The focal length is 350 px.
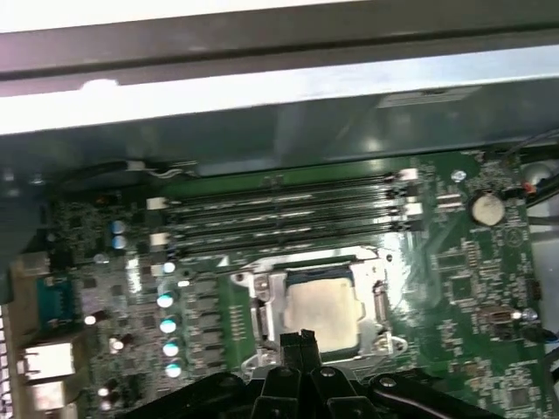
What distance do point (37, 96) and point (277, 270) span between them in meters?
0.162

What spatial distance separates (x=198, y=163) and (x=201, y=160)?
0.034ft

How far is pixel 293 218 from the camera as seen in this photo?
0.702ft

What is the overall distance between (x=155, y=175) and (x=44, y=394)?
12.8 centimetres

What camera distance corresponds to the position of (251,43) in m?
0.065

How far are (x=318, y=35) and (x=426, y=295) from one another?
7.71 inches

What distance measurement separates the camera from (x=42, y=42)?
0.064m

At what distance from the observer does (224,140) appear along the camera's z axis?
0.146 metres

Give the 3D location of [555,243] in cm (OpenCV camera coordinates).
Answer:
(19.4, 2.2, 24.0)

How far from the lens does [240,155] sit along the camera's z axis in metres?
0.180

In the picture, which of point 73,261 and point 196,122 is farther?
point 73,261

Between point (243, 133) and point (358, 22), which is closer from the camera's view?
point (358, 22)

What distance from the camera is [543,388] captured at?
22.1 cm

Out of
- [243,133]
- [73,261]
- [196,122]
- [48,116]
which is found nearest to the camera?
[48,116]

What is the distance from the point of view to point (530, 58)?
0.230ft

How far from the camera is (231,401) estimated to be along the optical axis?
4.04 inches

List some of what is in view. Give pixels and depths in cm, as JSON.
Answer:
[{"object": "green motherboard", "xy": [463, 298], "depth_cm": 22.0}]

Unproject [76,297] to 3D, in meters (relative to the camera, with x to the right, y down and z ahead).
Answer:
(-0.122, 0.051, 0.208)
